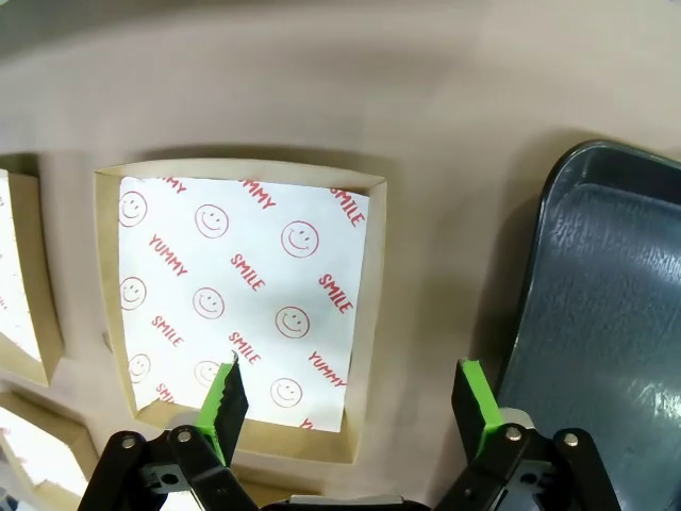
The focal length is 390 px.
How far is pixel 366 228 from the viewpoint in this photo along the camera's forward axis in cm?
17.1

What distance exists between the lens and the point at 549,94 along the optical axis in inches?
5.74

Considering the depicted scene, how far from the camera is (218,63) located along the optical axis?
15.4 centimetres

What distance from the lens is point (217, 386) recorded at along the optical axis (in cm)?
11.7

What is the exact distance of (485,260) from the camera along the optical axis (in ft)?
0.57

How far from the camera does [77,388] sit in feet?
0.74

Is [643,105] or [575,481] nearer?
[575,481]

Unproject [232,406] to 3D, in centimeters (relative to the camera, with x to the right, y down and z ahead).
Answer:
(-3.8, 4.8, 12.0)

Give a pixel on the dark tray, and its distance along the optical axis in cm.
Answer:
[617,319], 17.2 cm

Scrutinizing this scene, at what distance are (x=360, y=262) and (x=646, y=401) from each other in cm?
21.0

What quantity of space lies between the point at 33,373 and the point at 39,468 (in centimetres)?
17.3

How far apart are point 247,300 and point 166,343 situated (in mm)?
60

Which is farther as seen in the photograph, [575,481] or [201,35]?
[201,35]

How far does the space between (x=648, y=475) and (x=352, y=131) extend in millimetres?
334

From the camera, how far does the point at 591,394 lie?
0.610ft

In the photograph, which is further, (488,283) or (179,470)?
(488,283)

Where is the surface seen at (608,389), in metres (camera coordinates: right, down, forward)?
(0.156, 0.074, 0.184)

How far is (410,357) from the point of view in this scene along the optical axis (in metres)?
0.19
